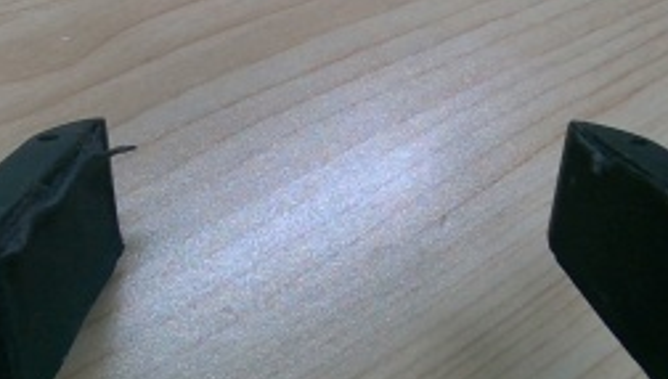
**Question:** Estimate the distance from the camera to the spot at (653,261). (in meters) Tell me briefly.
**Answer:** The camera is 0.079 meters from the spot at (653,261).

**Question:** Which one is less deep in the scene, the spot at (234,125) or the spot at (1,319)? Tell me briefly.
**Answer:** The spot at (1,319) is the nearer one.

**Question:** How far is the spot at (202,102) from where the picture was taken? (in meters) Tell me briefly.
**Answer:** Somewhere near 0.128 meters.

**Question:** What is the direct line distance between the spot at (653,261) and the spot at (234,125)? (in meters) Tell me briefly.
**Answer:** Looks like 0.084 meters.

